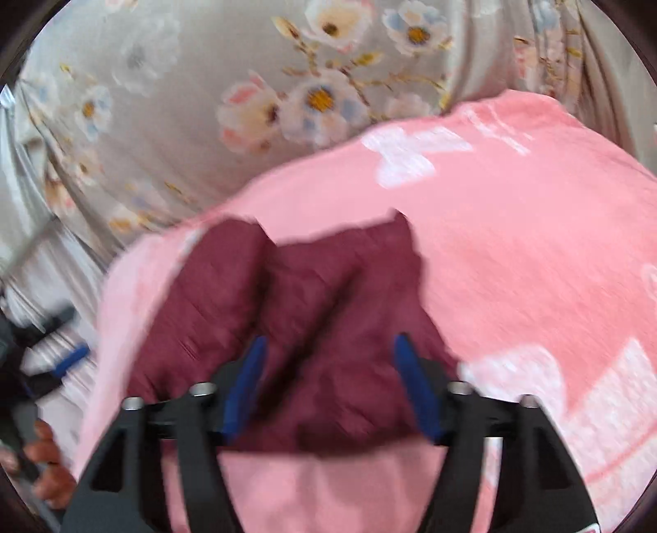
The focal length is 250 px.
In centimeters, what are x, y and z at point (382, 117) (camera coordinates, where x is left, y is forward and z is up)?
(-14.1, 57.0, 41.9)

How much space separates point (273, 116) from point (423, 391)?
0.636 m

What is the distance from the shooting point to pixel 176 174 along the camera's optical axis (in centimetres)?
58.1

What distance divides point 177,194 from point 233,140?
0.831 feet

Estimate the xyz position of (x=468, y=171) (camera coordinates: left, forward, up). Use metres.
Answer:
(-0.237, 0.363, 0.177)

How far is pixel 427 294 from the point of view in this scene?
26.2cm

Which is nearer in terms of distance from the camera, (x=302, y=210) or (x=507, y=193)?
(x=507, y=193)

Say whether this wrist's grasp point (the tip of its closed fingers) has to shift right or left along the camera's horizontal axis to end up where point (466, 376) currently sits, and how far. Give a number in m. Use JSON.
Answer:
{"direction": "right", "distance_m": 0.117}

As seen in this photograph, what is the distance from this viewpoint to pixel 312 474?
0.189m

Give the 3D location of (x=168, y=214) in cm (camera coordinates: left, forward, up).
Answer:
(51.8, 69.1, 19.7)

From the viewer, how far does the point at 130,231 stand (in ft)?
2.246

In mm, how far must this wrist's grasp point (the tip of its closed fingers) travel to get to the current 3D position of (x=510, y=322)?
184

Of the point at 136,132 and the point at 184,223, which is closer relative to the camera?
the point at 136,132

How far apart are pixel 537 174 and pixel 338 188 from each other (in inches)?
14.97

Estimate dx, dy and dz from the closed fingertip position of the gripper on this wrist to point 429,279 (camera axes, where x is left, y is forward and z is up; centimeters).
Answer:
(-11.2, 14.5, 3.3)

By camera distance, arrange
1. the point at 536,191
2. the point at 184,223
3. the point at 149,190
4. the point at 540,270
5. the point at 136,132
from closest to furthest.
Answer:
the point at 540,270
the point at 536,191
the point at 136,132
the point at 149,190
the point at 184,223

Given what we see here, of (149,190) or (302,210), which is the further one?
(149,190)

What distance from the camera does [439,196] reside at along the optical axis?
0.359 metres

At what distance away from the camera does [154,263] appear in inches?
24.80

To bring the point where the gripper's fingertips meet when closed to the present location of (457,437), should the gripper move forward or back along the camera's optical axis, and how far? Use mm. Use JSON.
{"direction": "back", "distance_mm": 77}

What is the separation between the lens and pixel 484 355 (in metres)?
0.189

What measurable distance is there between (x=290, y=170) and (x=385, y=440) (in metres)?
0.617

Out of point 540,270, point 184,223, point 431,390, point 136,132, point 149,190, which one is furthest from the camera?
point 184,223

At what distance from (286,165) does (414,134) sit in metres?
0.349

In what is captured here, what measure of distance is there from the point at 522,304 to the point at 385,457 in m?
0.194

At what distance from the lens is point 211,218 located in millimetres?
687

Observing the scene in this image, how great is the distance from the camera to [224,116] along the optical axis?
48.2 centimetres
